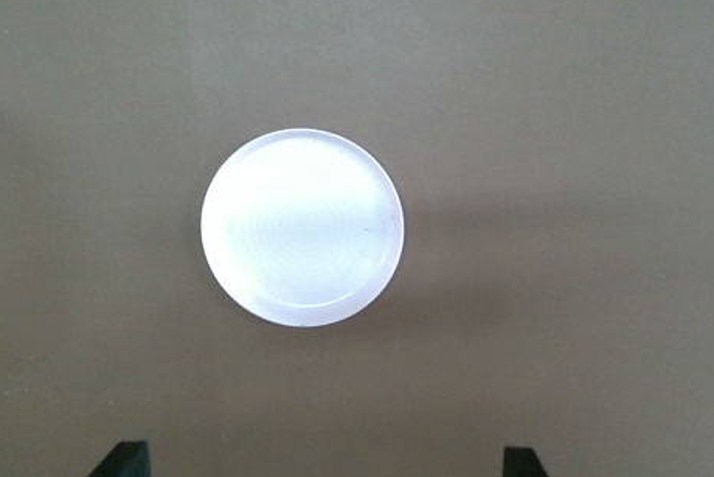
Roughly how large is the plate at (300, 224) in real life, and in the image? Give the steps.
Physical size ≈ 18.5 cm
Edges: (201, 227), (402, 227)
Size in the image = 402 − 201 = 201 px
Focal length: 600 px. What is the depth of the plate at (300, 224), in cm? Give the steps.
Depth = focal length × physical size ÷ size in the image = 600 × 18.5 ÷ 201 = 55.2 cm
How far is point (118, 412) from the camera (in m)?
0.606
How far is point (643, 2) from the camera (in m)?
0.530
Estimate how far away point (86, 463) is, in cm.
61.8
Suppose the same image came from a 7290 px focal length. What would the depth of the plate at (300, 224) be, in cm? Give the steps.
Depth = focal length × physical size ÷ size in the image = 7290 × 18.5 ÷ 201 = 671.0 cm
